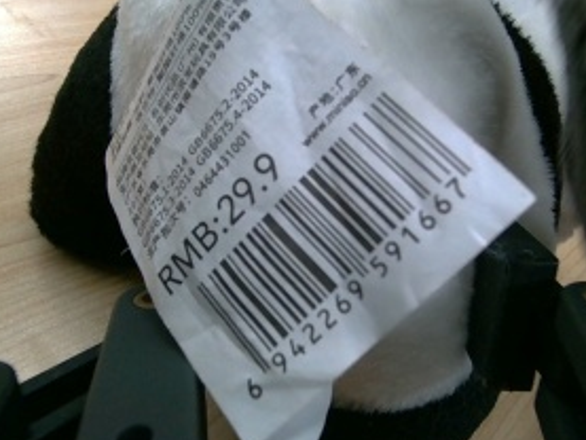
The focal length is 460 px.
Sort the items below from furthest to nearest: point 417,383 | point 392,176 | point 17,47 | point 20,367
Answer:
1. point 17,47
2. point 20,367
3. point 417,383
4. point 392,176

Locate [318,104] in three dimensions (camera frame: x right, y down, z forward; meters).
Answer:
(0.004, -0.016, 0.063)

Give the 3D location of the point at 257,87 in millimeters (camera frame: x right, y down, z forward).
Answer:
(-5, -19, 65)

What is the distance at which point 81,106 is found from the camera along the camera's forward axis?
10.6 centimetres

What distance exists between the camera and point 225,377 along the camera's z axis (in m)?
0.069

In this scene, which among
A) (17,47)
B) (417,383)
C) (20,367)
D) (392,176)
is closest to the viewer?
(392,176)

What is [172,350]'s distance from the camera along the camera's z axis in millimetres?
68

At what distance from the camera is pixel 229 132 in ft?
0.221

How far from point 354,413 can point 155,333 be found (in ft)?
0.144

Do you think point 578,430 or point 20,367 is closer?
point 578,430

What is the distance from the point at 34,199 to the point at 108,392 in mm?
111

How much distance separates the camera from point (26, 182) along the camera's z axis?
0.169 meters

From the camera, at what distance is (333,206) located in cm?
6.3

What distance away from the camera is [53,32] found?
8.45 inches

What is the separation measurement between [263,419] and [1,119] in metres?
0.171

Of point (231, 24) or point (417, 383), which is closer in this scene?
point (231, 24)

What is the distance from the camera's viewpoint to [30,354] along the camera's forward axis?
0.139 meters

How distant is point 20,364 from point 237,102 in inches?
4.60

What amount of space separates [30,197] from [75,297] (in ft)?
0.139

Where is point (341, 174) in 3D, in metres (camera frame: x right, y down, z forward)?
(0.007, -0.006, 0.062)

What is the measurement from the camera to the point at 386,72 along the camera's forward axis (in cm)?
6.0

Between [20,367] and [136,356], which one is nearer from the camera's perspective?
[136,356]
